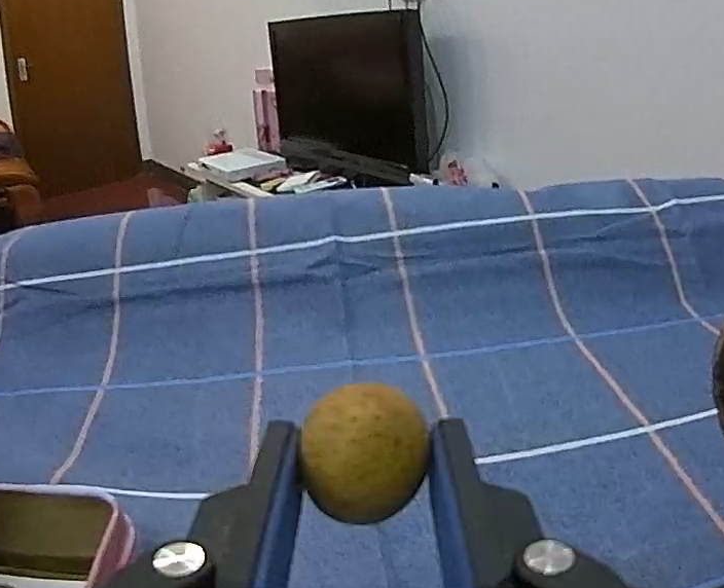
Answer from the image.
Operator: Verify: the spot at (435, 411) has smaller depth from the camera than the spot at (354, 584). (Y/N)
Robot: N
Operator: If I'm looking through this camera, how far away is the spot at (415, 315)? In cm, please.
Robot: 36.3cm
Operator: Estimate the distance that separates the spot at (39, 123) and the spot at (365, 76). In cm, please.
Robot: 298.5cm
